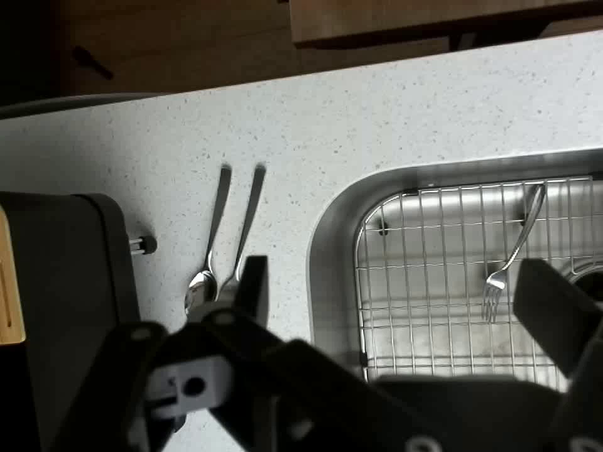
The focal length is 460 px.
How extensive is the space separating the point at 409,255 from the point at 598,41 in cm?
34.5

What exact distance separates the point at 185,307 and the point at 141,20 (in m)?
1.32

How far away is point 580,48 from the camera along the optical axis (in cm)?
39.4

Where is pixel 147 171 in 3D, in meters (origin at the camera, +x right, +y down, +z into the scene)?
(-0.165, -0.059, 0.498)

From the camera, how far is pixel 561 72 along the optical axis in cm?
39.9

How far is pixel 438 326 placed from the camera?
2.156 ft

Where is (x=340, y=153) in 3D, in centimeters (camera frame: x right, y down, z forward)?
(3.8, -7.1, 44.9)

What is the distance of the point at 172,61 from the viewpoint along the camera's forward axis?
1.48 m

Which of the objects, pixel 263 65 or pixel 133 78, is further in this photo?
pixel 133 78

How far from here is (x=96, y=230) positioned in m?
0.41

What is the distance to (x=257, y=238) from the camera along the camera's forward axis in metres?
0.47

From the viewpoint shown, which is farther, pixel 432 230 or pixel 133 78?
pixel 133 78

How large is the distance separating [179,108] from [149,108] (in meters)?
0.03

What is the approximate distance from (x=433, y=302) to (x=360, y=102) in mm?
340

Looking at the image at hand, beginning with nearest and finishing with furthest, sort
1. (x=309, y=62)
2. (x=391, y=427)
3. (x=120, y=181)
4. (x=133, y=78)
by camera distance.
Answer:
1. (x=391, y=427)
2. (x=120, y=181)
3. (x=309, y=62)
4. (x=133, y=78)

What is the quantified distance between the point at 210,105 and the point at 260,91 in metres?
0.06

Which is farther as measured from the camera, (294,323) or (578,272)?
(578,272)

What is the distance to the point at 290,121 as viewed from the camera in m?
0.46

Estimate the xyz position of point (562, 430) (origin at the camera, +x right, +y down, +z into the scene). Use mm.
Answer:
(42, 33, 73)

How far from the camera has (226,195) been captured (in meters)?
0.48

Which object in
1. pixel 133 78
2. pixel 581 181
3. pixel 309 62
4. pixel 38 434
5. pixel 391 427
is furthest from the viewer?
pixel 133 78

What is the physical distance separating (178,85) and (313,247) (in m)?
1.18

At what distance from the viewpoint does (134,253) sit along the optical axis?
468 millimetres
